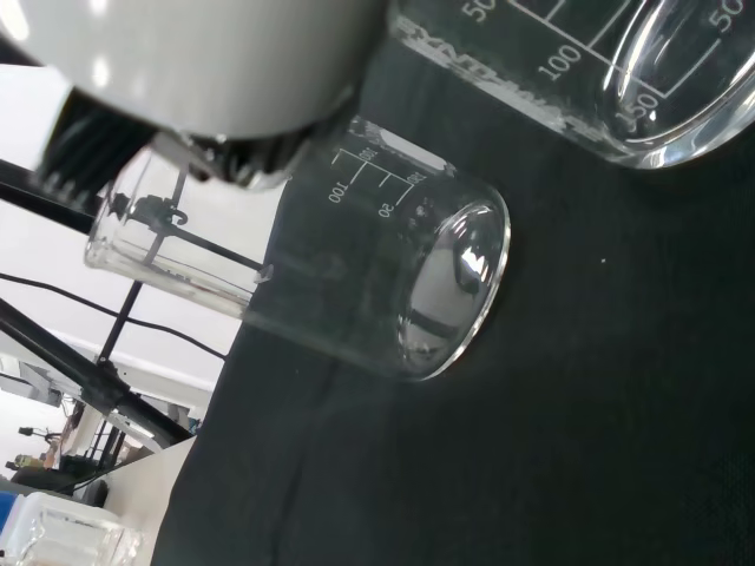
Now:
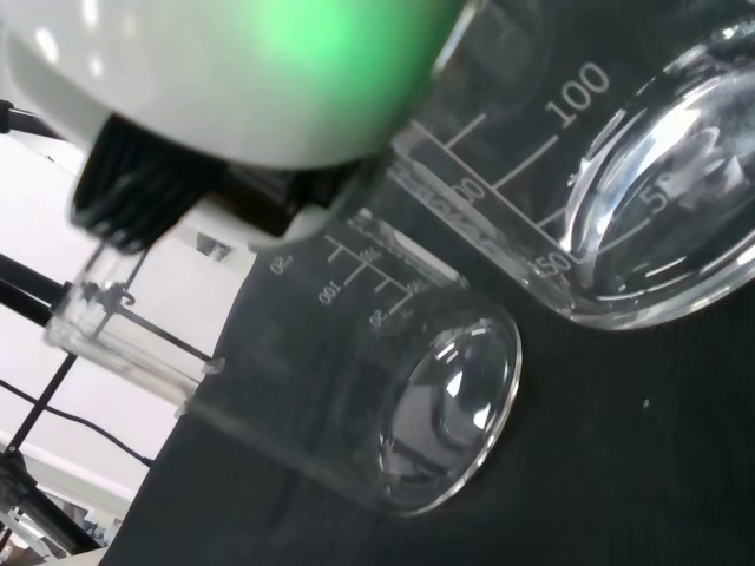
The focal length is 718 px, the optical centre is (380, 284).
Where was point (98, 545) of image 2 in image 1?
[191, 434]
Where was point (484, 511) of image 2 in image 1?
[479, 369]
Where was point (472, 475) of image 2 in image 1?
[471, 340]
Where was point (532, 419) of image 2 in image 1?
[516, 286]
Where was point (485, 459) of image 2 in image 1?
[481, 324]
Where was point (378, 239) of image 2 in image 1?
[371, 139]
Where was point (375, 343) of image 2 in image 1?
[385, 234]
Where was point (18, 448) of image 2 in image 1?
[108, 358]
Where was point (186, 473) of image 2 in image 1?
[253, 366]
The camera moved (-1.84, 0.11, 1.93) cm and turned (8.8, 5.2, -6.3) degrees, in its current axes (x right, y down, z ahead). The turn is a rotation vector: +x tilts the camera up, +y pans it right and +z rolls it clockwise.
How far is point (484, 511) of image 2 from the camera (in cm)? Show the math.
Same point in image 1: (479, 369)
Lens distortion: small
Corrected for the turn = (479, 369) rotated by (-8.8, -5.2, 6.3) degrees = (399, 490)
Disparity in x = 399 − 484 = -85 px
Pixels from centre = 399 − 380 = 19 px
Depth = (focal length × move right − pixels from centre × move ahead) / disparity = (718 × (-1.84) − 19 × 1.93) / (-85) = (-1321.12 − 36.67) / (-85) = -1357.79 / (-85) = 16.0 cm
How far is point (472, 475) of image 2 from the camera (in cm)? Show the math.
Same point in image 1: (471, 340)
Lens distortion: small
Corrected for the turn = (471, 340) rotated by (-8.8, -5.2, 6.3) degrees = (394, 459)
Disparity in x = 394 − 472 = -78 px
Pixels from centre = 394 − 380 = 14 px
Depth = (focal length × move right − pixels from centre × move ahead) / disparity = (718 × (-1.84) − 14 × 1.93) / (-78) = (-1321.12 − 27.02) / (-78) = -1348.14 / (-78) = 17.3 cm
